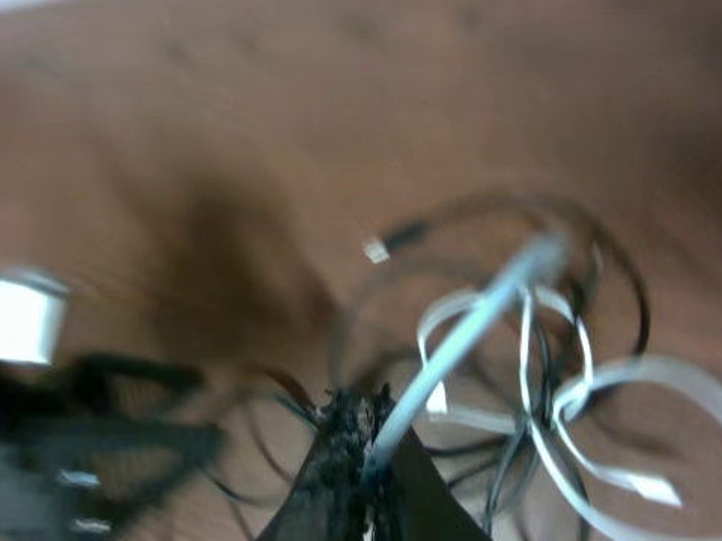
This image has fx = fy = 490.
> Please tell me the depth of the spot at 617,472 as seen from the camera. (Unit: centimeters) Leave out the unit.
27.0
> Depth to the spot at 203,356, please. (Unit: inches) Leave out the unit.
14.9
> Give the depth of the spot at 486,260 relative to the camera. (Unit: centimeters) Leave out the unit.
31.9
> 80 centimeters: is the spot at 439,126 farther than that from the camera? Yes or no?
no
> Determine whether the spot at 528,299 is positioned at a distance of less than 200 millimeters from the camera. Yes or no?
no
